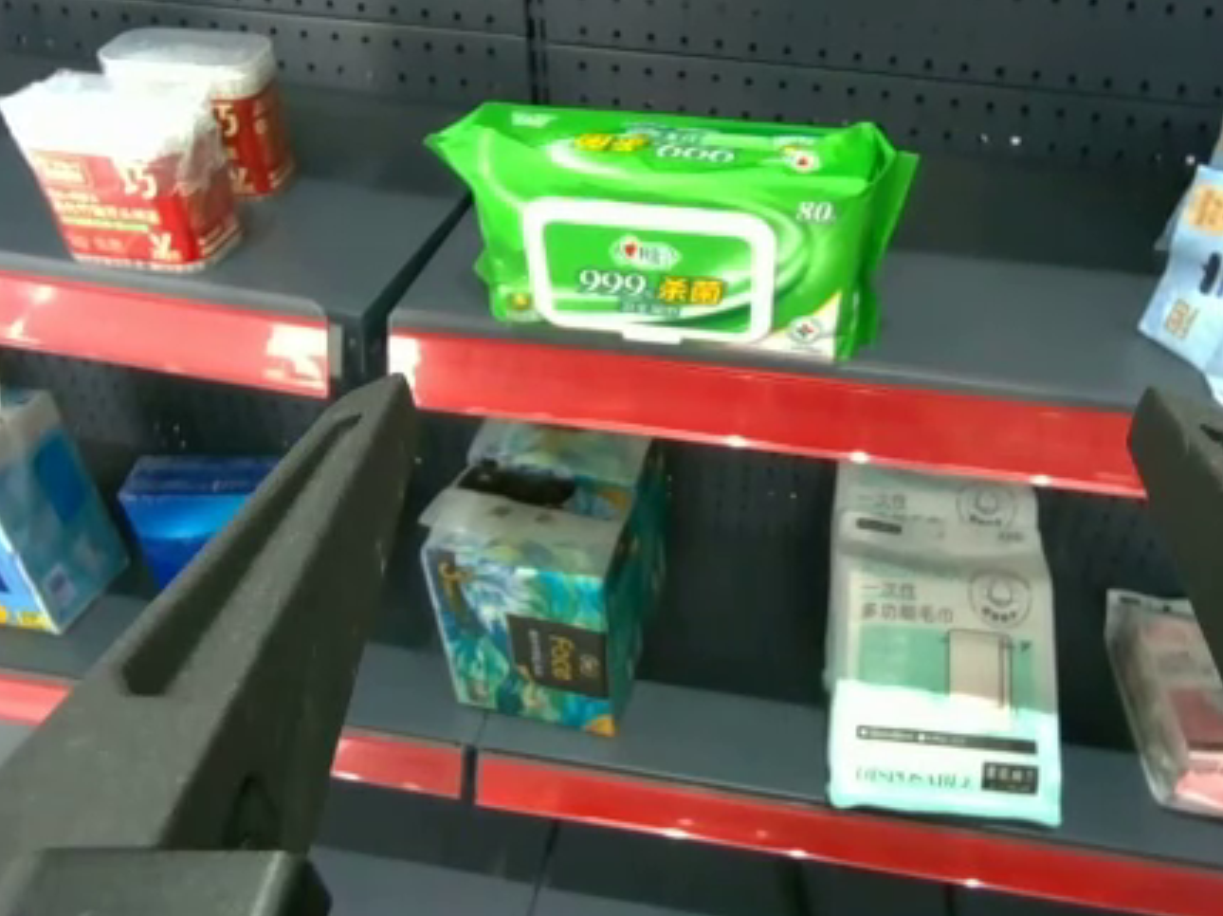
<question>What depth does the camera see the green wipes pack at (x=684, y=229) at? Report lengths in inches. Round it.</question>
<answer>about 16 inches</answer>
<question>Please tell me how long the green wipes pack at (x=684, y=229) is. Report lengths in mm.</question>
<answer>about 185 millimeters</answer>
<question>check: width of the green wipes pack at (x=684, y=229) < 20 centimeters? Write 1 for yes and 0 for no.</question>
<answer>1</answer>
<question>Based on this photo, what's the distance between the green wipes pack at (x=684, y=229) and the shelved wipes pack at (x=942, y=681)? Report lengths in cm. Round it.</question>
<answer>about 45 centimeters</answer>
